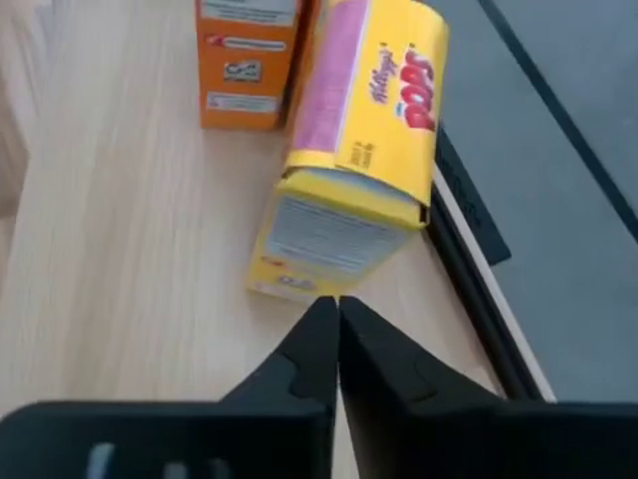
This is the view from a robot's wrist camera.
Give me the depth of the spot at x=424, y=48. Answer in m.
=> Its depth is about 0.12 metres.
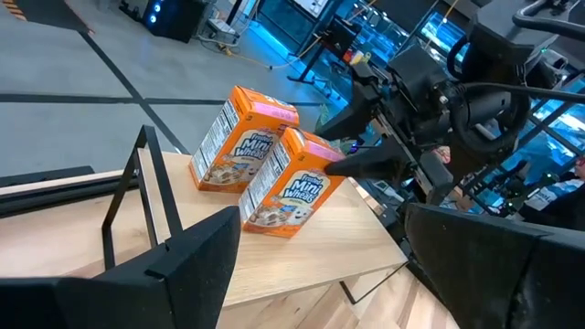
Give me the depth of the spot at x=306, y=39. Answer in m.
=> Its depth is about 4.36 metres.
